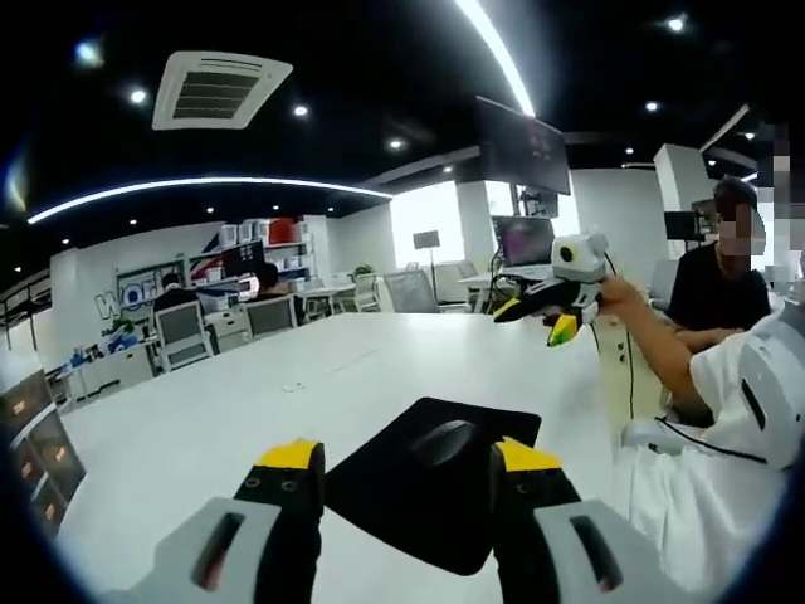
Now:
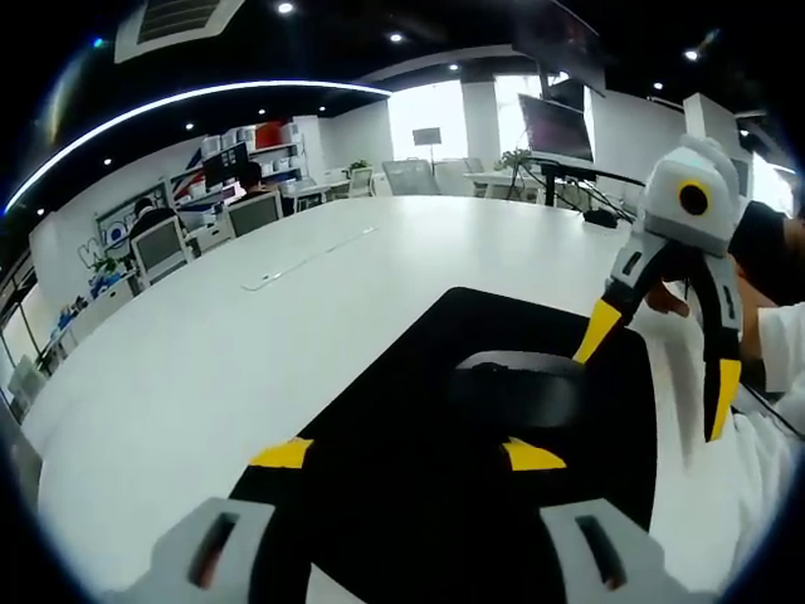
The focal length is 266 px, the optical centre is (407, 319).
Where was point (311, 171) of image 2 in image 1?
[319, 272]
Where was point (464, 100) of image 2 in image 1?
[459, 200]
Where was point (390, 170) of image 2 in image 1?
[391, 279]
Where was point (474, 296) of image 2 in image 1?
[433, 402]
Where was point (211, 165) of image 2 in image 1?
[230, 256]
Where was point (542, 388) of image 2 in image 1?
[445, 445]
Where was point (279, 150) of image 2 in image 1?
[290, 247]
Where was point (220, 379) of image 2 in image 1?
[280, 444]
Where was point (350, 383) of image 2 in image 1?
[359, 447]
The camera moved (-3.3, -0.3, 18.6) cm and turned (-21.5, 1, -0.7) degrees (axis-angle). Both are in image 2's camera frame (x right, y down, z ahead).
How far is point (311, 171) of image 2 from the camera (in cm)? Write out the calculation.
Match in image 1: (319, 272)
Lens distortion: too large to triangulate
Depth ≈ 481.0 cm
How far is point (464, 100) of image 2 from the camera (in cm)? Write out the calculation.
Match in image 1: (459, 200)
Lens distortion: too large to triangulate
Depth ≈ 354.3 cm
